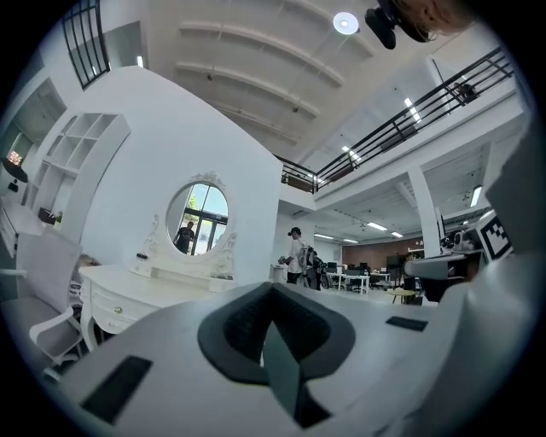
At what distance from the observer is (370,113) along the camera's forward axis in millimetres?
3066

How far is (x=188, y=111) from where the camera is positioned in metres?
1.045

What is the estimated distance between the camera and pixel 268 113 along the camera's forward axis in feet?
14.156

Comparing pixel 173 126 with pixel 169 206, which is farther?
pixel 173 126

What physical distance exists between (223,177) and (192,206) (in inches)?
14.33

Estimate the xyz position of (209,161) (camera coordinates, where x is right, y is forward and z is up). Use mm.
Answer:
(-565, 1032, 489)

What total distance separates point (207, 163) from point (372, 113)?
5.474 meters

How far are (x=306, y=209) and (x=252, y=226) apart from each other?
2651 mm

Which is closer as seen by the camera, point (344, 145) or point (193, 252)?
point (193, 252)

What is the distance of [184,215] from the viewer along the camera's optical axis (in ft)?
2.829

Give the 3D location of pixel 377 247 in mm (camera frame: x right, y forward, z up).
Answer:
(5343, 5421, -1568)

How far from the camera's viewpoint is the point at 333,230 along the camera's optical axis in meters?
5.117

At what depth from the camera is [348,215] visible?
13.338ft

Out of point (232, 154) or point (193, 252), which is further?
point (232, 154)

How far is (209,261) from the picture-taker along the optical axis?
0.815 m

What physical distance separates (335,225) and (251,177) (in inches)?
177.93

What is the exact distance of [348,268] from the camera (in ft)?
17.237

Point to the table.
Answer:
[128,294]
